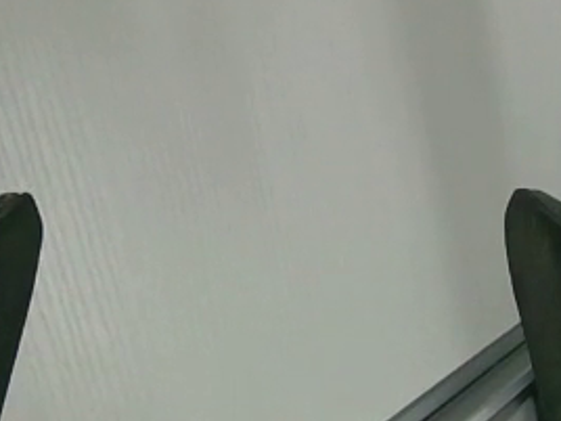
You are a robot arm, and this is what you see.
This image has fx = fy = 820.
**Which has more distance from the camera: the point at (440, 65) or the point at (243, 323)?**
The point at (440, 65).

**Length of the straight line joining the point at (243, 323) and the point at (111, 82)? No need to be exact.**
Approximately 13cm.

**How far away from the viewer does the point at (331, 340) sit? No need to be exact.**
Approximately 42cm.

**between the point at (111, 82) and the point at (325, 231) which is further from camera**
The point at (325, 231).

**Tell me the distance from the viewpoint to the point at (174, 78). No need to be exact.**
Approximately 35cm.

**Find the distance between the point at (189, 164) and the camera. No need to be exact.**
Approximately 36cm.

